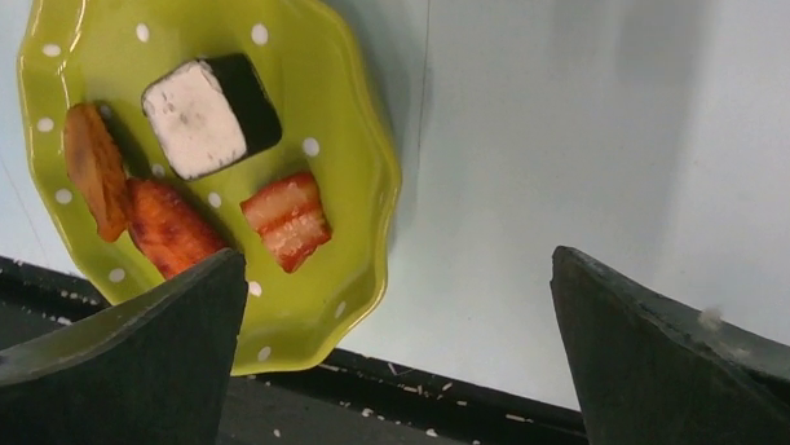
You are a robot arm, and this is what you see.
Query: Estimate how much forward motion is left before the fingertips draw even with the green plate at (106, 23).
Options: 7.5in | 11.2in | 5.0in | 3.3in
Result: 5.0in
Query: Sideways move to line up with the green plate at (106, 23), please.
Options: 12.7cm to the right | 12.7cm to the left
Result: 12.7cm to the left
